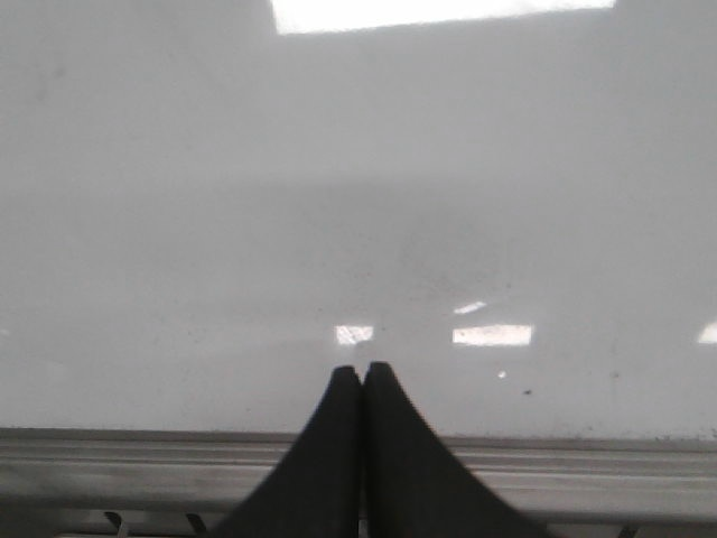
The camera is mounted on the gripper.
(1) What is the forward (approach-axis) distance from the jaw tips to the rail near (582,465)? No need to be exact. Write numbers in words.
Solution: Eighteen millimetres
(2) To center the gripper on the rail near (582,465), go left or right?
Solution: Right
(3) My hand camera: how far up or down to the rail near (582,465) from my aim? No need to be exact. Write numbers in words.
Solution: Thirty-two millimetres down
